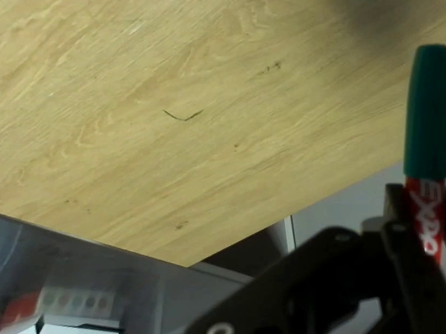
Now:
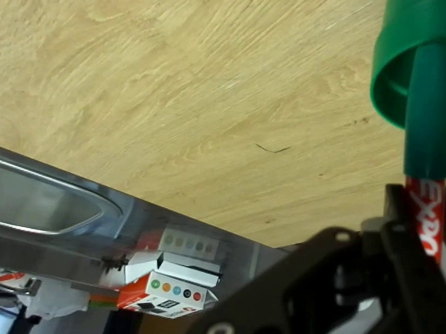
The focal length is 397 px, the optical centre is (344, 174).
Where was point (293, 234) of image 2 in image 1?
[209, 241]
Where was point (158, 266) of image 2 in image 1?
[38, 332]
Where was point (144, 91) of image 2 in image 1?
[29, 45]
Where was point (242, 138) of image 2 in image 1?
[148, 103]
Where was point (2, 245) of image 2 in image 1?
out of view
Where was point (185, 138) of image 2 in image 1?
[79, 112]
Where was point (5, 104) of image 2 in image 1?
out of view
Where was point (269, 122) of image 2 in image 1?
[178, 77]
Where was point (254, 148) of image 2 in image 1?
[162, 117]
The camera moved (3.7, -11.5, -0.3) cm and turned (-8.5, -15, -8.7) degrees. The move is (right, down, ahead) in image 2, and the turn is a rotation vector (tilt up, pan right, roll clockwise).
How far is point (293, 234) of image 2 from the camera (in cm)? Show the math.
Same point in image 1: (209, 241)
Lens distortion: small
Without the rotation = (209, 241) rotated by (8.5, 15, 8.7) degrees = (315, 167)
Disparity in y = 167 - 234 = -67 px
Pixels from centre = 167 - 174 = -7 px
Depth = (focal length × move down - pixels from centre × move ahead) / disparity = (397 × (-11.5) - (-7) × (-0.3)) / (-67) = (-4565.5 - 2.1) / (-67) = -4567.6 / (-67) = 68.2 cm
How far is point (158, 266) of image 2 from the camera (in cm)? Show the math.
Same point in image 1: (38, 332)
Lens distortion: small
Without the rotation = (38, 332) rotated by (8.5, 15, 8.7) degrees = (174, 218)
Disparity in y = 218 - 266 = -48 px
Pixels from centre = 218 - 174 = 44 px
Depth = (focal length × move down - pixels from centre × move ahead) / disparity = (397 × (-11.5) - 44 × (-0.3)) / (-48) = (-4565.5 - (-13.2)) / (-48) = -4552.3 / (-48) = 94.8 cm
